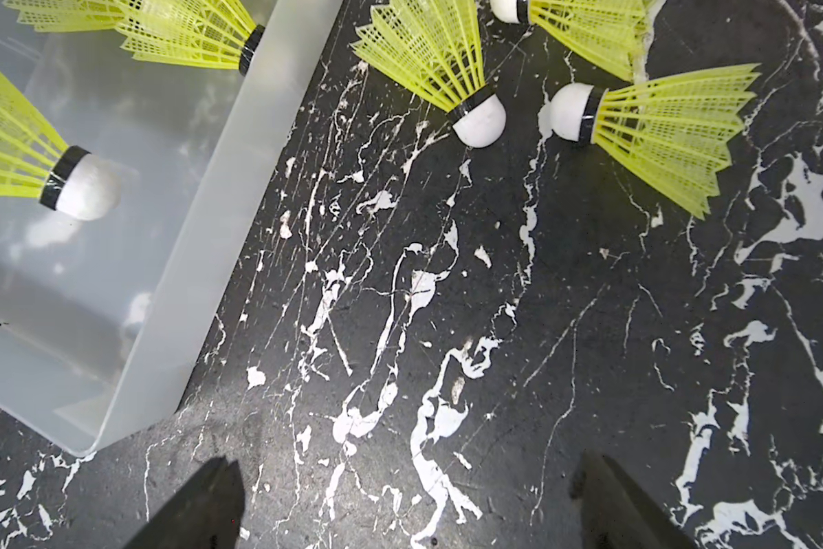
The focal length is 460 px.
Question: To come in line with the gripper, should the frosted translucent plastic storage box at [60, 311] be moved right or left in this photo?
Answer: Right.

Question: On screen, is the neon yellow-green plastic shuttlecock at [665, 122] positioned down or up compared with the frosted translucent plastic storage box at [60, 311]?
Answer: Up.

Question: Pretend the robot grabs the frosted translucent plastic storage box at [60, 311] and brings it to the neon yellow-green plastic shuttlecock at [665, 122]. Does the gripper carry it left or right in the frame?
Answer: Right.

